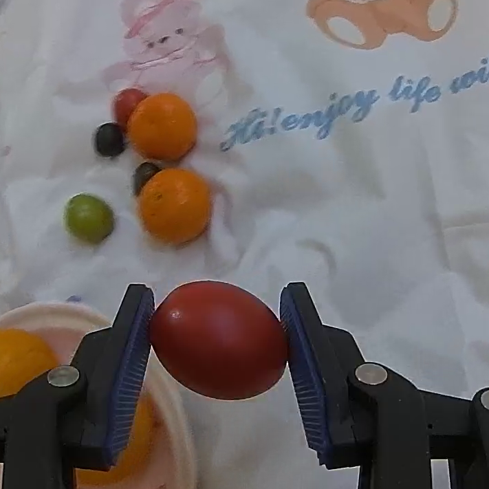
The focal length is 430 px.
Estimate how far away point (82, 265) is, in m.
0.26
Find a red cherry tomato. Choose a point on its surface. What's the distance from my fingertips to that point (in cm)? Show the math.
Where the fingertips would meet: at (221, 305), depth ≈ 12.9 cm
Red cherry tomato: at (216, 338), depth ≈ 10.2 cm
Ahead = object depth − fingertip depth = 10.2 − 12.9 = -2.7 cm
Right of the fingertips ≈ -0.1 cm
Down from the fingertips ≈ 0.1 cm
Straight-line distance = √(ahead² + right² + down²) = √((-2.7)² + (-0.1)² + 0.1²) = 2.7 cm
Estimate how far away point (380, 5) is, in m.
0.25
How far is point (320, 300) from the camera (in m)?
0.20
